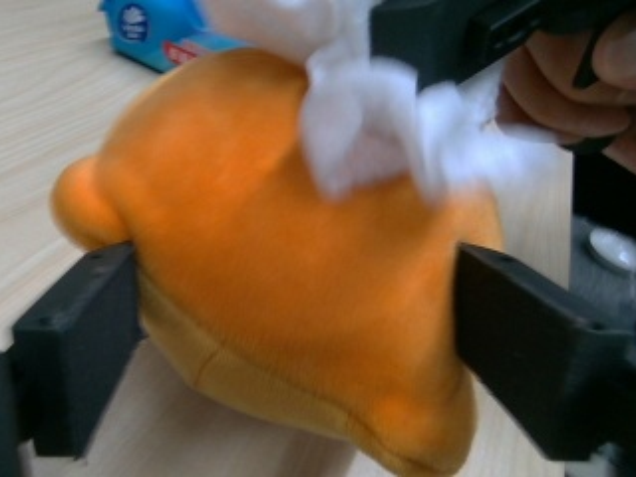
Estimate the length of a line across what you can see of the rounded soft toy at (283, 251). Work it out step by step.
Physical size ≈ 9.2 cm
Opposite edges: (109, 136), (467, 373)
Size in pixels = √((467 - 109)² + (373 - 136)²) = 429 px
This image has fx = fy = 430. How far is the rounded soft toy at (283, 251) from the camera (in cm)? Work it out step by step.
Distance = focal length × physical size / size in pixels = 430 × 9.2 / 429 = 9.2 cm
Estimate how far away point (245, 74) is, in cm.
10.5
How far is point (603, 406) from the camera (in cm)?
6.4
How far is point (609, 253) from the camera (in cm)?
127.9
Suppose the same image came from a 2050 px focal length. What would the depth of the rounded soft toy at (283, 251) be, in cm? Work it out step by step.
Distance = focal length × physical size / size in pixels = 2050 × 9.2 / 429 = 44.0 cm
